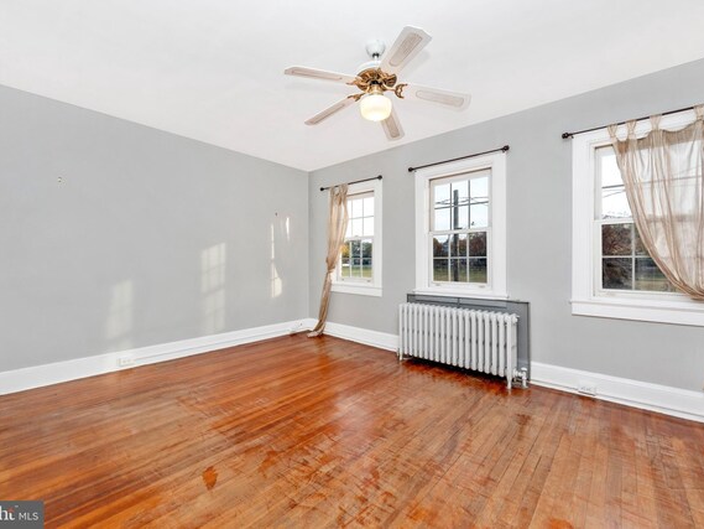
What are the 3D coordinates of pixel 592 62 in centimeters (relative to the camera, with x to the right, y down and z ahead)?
(190, -159, 257)

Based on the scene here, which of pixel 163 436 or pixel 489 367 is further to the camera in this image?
pixel 489 367

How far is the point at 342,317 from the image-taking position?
5.16 m

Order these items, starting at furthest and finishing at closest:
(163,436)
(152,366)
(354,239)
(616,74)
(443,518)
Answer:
1. (354,239)
2. (152,366)
3. (616,74)
4. (163,436)
5. (443,518)

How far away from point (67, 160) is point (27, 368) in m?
2.04

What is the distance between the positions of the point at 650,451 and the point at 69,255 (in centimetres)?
511

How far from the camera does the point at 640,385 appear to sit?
2729 millimetres

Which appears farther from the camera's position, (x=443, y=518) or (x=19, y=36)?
(x=19, y=36)

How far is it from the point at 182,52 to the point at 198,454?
2.85 meters

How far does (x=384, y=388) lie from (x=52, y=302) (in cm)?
335

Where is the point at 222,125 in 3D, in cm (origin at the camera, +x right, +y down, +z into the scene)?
(-150, -161, 380)

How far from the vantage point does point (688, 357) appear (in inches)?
101

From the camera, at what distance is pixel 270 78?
9.23 ft

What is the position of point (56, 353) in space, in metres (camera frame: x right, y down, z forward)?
(-2.91, 0.87, 3.24)

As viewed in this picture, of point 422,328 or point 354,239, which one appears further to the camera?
point 354,239

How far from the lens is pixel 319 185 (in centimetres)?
551

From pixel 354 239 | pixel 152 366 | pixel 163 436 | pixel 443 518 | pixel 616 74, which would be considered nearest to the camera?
pixel 443 518

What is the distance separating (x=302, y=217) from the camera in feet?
18.3

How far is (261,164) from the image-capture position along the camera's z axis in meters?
4.98

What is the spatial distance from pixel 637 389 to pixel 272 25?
13.1 feet

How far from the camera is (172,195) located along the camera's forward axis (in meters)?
4.04

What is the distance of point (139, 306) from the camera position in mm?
3776

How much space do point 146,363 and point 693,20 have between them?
563 cm
